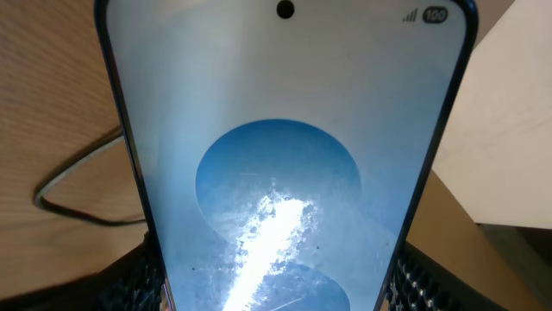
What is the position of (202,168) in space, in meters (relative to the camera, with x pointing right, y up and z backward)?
(-0.019, -0.003, -0.072)

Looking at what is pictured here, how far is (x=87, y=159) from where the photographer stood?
7.02 inches

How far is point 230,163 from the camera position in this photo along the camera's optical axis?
0.071m

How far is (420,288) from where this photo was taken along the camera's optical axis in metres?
0.076

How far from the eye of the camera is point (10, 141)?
0.137 metres

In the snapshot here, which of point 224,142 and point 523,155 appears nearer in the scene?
point 224,142

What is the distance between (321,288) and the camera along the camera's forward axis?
0.089 metres

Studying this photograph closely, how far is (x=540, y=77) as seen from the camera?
39.4cm

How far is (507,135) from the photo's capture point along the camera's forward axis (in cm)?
51.9

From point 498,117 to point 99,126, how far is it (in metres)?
0.624

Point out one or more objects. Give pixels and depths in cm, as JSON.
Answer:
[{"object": "phone", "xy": [280, 147], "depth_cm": 6.9}]

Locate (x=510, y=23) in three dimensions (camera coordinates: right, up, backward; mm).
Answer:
(324, 184, -388)

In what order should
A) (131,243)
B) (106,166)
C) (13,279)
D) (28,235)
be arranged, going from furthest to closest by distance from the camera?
(131,243) → (13,279) → (28,235) → (106,166)

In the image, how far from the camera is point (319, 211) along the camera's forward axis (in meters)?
0.077

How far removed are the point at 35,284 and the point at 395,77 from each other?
458 millimetres

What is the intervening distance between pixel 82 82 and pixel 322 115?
122mm

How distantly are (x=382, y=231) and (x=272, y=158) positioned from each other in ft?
0.125

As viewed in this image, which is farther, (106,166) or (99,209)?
(99,209)
